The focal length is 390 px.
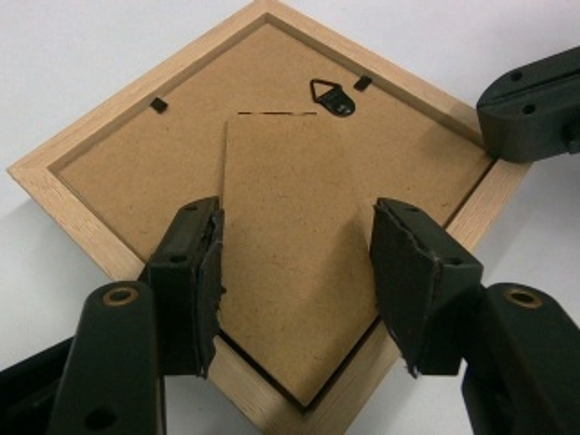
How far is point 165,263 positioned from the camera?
67 mm

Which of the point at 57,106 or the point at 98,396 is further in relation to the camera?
the point at 57,106

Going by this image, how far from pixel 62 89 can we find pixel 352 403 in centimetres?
17.6

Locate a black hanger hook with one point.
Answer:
[334, 98]

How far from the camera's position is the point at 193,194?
118 millimetres

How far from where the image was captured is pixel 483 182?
0.400ft

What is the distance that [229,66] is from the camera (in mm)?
146

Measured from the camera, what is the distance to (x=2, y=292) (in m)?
0.13

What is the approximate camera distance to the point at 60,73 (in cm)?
17.7

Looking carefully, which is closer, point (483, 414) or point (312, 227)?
point (483, 414)

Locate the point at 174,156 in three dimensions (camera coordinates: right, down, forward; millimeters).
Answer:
(-38, -20, 125)

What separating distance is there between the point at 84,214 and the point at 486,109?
0.12 meters

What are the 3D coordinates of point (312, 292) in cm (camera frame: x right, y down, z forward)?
(0.5, 1.7, 9.1)

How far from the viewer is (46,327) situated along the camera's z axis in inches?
4.84

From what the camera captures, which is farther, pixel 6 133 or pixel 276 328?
pixel 6 133

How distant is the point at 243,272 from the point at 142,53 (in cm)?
14.5

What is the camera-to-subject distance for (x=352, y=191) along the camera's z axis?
10.6 centimetres
